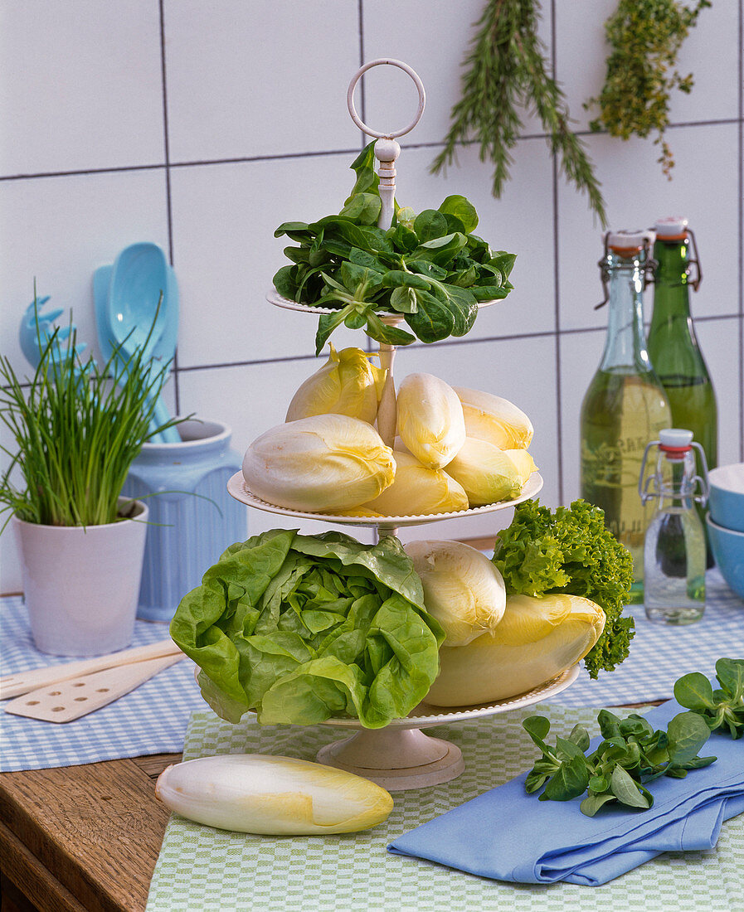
The true width of the bottle with clear liquid @ 622,401 is 8 cm.
Lengthwise, the white etagere stand @ 402,736 comes in at around 51 cm.
Size-wise, of the middle tier plate @ 375,521 and the bottle with clear liquid @ 622,401, the bigger one is the bottle with clear liquid.
Measured from the camera, the farther of the bottle with clear liquid @ 622,401 and the white etagere stand @ 402,736 is the bottle with clear liquid.
